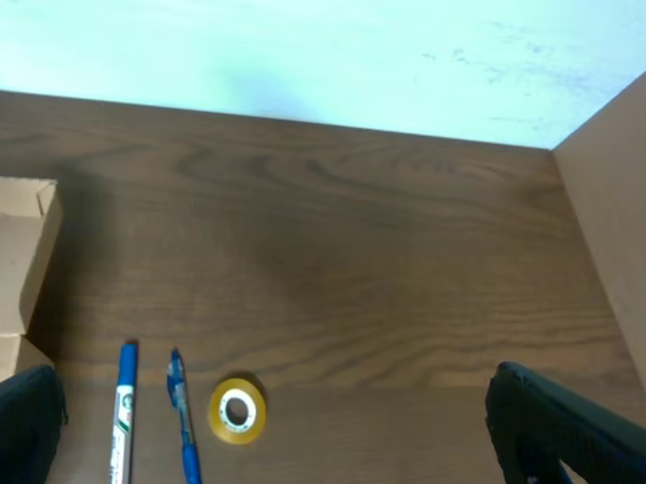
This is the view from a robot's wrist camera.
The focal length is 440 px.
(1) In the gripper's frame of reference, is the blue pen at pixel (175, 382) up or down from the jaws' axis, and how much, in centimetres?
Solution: down: 22.8
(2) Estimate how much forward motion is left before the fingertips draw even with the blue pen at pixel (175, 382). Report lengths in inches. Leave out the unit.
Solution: 9.9
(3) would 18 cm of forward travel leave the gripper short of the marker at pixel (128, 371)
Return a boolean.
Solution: true
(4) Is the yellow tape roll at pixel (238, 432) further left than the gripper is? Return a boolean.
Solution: true
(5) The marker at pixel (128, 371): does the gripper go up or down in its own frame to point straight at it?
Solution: down
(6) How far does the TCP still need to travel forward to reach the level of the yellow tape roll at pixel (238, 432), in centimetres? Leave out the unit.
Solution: 21.8
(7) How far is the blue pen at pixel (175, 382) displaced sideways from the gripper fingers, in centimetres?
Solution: left: 9.5
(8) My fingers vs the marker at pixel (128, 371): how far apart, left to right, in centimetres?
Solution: left: 13.7
